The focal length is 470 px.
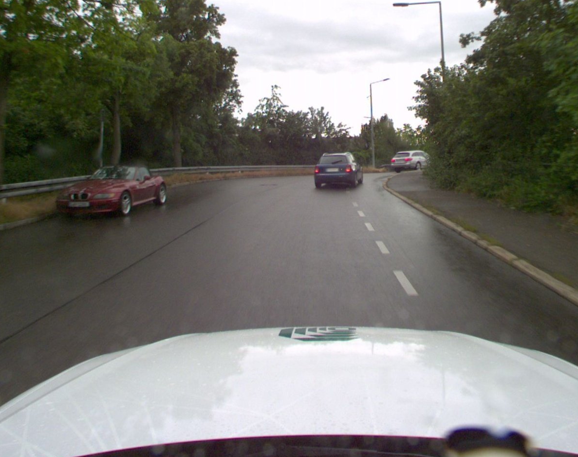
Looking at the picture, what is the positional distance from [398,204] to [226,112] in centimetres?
2351

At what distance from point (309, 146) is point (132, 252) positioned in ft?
115

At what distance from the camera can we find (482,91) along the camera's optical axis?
39.9 feet

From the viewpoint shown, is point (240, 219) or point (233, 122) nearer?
point (240, 219)

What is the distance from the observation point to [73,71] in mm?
13568

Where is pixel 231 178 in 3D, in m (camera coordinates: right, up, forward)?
(-3.43, 3.03, 28.01)

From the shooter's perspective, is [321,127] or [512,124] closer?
[512,124]

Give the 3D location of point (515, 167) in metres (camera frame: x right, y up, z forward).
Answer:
(6.36, 1.69, 12.91)

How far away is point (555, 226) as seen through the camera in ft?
26.8

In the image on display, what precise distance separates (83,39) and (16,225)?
613 centimetres

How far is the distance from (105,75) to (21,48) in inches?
161

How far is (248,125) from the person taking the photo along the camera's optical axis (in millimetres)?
35337

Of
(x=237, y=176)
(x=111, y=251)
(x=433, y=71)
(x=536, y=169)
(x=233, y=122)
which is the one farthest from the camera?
(x=233, y=122)

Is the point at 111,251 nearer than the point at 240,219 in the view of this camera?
Yes

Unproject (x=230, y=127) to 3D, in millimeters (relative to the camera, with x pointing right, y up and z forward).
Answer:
(-4231, 7187, 33374)

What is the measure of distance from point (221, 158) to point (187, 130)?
387cm

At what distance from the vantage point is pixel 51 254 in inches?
310

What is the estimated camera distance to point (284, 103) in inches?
1528

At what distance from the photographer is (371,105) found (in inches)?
1673

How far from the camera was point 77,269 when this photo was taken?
6645mm

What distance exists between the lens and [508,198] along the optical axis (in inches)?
466

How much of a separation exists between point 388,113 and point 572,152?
147 feet

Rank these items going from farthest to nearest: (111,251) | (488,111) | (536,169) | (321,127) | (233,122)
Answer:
(321,127), (233,122), (488,111), (536,169), (111,251)
